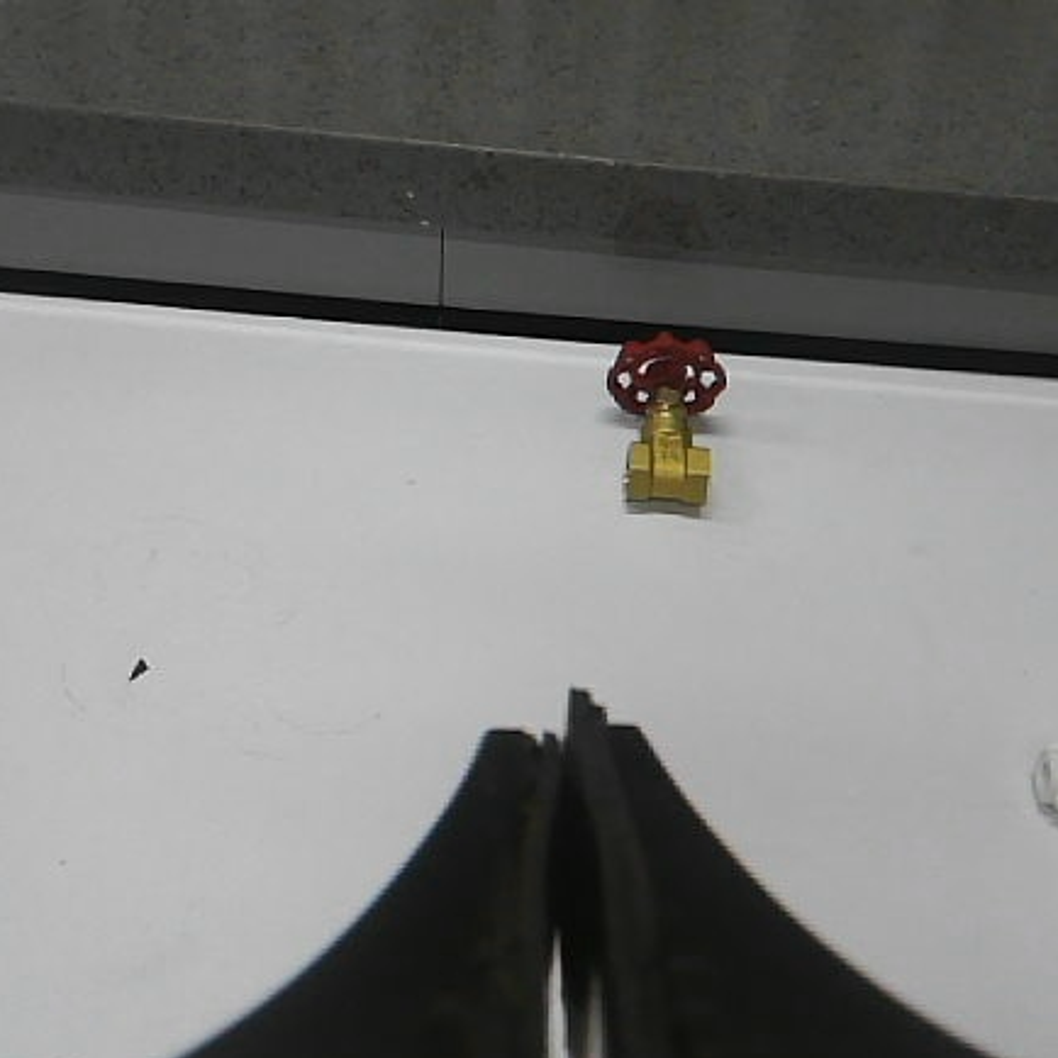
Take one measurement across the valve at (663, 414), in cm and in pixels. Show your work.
Real span ≈ 7.3 cm
Endpoints: (657, 498), (670, 335)
Span in the image = sqrt((670 - 657)^2 + (498 - 335)^2) = 164 px
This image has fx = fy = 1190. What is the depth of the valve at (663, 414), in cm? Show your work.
Distance from the camera = focal length * real span / span in the image = 1190 * 7.3 / 164 = 53.0 cm
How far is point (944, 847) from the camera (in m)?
0.391
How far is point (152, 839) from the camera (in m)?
0.370
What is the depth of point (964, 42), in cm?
67.4
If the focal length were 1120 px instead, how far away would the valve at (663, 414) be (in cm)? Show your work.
Distance from the camera = focal length * real span / span in the image = 1120 * 7.3 / 164 = 49.9 cm
